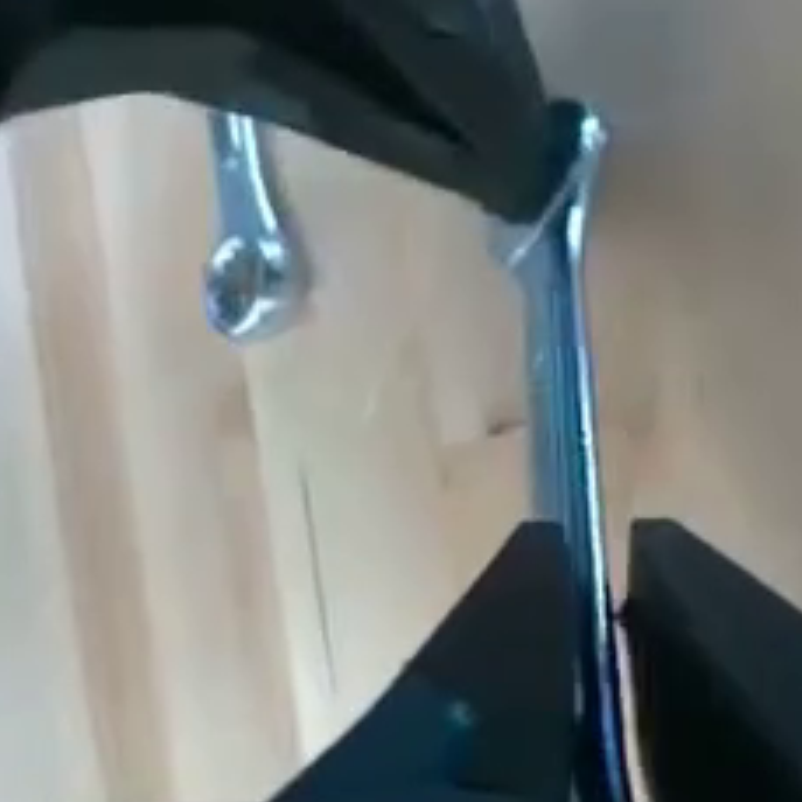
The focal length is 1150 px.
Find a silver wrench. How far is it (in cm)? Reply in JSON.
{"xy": [257, 267], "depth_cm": 20.9}
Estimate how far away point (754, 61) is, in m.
0.15
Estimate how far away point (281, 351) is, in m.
0.21
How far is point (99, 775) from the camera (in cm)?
24.7
